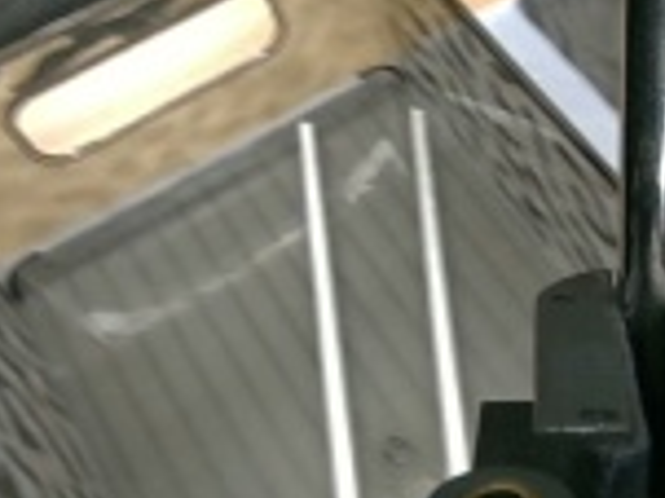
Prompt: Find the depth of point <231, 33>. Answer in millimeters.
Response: 312

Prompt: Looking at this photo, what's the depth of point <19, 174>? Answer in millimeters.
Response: 318

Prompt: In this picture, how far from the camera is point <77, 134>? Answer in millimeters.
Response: 316

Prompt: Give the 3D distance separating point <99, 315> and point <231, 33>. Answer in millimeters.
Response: 98

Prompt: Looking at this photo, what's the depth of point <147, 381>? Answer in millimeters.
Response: 307

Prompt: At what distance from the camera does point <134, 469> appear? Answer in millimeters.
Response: 293

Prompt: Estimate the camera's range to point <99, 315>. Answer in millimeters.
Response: 323

